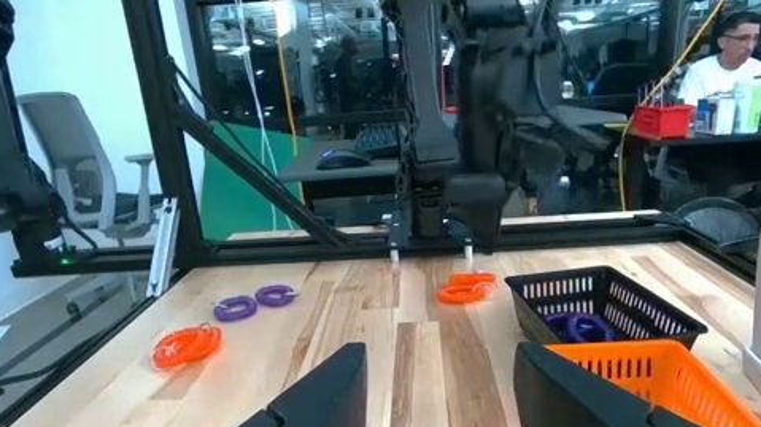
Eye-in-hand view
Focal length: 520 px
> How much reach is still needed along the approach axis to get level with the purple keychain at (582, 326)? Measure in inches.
13.1 inches
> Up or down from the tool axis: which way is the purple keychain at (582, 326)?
down
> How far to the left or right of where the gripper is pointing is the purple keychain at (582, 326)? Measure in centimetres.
right 16.0 centimetres
